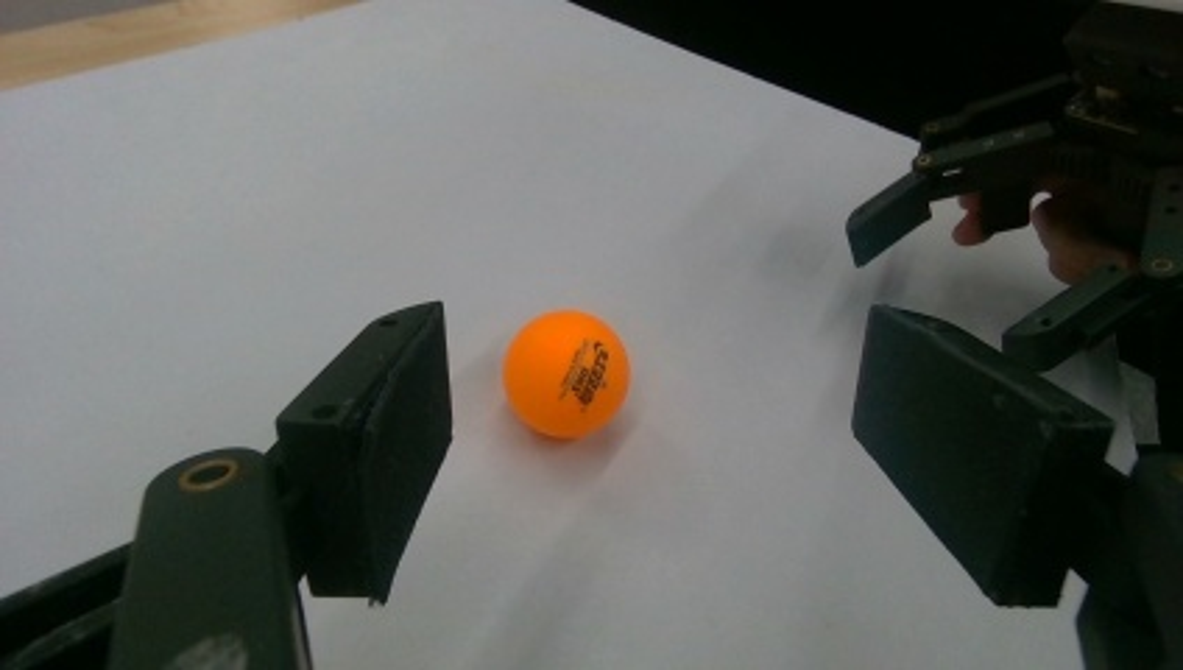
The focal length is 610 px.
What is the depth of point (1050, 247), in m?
0.259
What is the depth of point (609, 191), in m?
0.312
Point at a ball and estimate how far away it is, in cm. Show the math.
Pixel: (564, 369)
Opposite edges: (521, 329), (610, 418)
Span in the image = sqrt((610 - 521)^2 + (418 - 329)^2) = 126 px
Actual span: about 3.9 cm
Distance = focal length * actual span / span in the image = 610 * 3.9 / 126 = 18.9 cm
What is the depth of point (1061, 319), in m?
0.185
